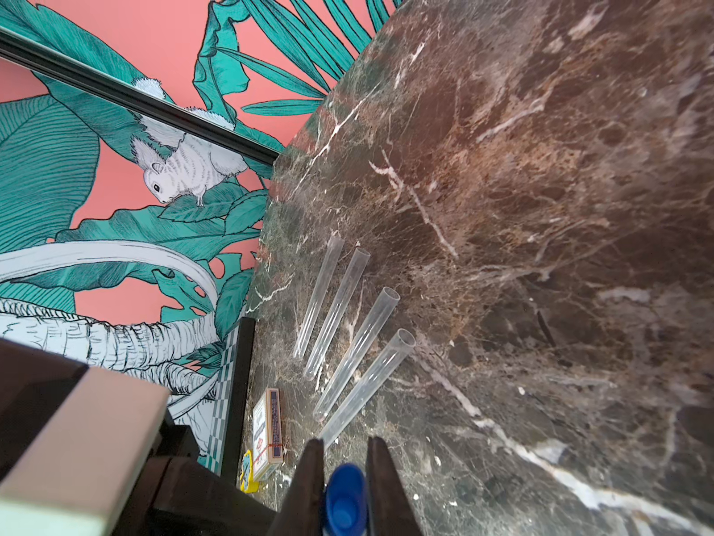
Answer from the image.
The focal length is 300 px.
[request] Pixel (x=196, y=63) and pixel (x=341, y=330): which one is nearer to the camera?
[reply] pixel (x=341, y=330)
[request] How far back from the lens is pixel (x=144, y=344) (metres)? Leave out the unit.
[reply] 0.599
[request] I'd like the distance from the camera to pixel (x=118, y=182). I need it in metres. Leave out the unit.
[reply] 0.592
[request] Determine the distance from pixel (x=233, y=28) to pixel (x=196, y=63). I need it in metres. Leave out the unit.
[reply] 0.121
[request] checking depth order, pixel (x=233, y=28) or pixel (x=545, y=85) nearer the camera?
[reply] pixel (x=545, y=85)
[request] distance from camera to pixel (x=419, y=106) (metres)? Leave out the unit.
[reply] 0.267
